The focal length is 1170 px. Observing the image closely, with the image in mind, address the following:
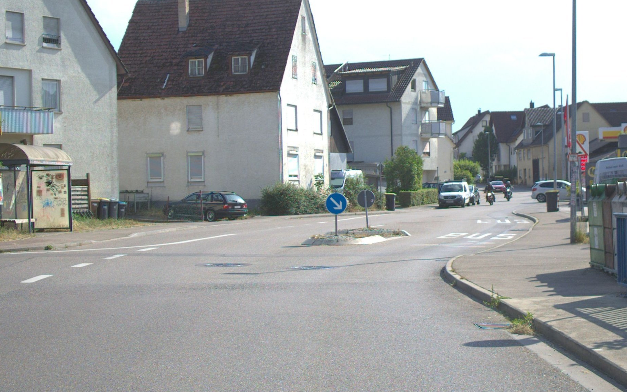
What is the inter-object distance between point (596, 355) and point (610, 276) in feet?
23.2

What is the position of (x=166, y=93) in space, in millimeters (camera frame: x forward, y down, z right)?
(64781, -5640, -8117)

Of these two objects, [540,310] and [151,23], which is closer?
[540,310]

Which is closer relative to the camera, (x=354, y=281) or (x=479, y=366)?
(x=479, y=366)

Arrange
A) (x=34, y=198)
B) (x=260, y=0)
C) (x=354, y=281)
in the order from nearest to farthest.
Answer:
(x=354, y=281) → (x=34, y=198) → (x=260, y=0)

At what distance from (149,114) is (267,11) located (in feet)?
29.7

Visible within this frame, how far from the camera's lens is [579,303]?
1328 centimetres

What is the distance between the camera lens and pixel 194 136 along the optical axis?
64516 mm

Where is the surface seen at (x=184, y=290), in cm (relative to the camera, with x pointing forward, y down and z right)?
(1655, 133, -183)

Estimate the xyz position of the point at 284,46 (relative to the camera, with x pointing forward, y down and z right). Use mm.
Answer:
(64635, -8191, -1584)

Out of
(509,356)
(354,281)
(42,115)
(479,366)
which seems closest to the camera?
(479,366)

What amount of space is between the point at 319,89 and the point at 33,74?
24.0m

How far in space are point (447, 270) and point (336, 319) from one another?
27.7 feet

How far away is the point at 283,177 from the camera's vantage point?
207ft

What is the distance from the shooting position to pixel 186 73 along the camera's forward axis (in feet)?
213

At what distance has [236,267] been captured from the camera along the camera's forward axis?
21.9 m

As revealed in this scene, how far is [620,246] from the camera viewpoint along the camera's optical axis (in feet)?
57.7

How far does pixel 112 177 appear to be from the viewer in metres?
51.1

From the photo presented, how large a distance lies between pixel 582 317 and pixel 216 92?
2098 inches

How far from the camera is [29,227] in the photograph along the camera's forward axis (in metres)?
33.3

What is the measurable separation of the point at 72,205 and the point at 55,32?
1318cm

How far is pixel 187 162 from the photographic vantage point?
64.6 m

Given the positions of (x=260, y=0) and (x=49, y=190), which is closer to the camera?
(x=49, y=190)
